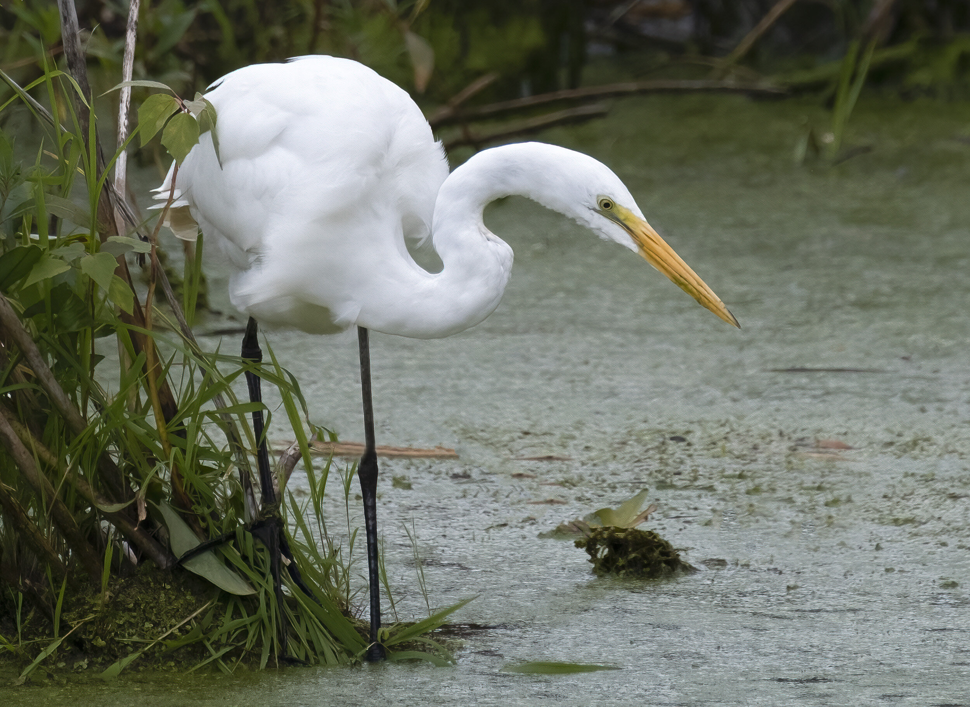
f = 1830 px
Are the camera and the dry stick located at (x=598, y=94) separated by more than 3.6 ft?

yes

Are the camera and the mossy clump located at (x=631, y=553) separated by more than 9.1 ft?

no

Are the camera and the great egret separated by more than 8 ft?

no

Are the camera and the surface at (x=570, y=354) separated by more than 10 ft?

no

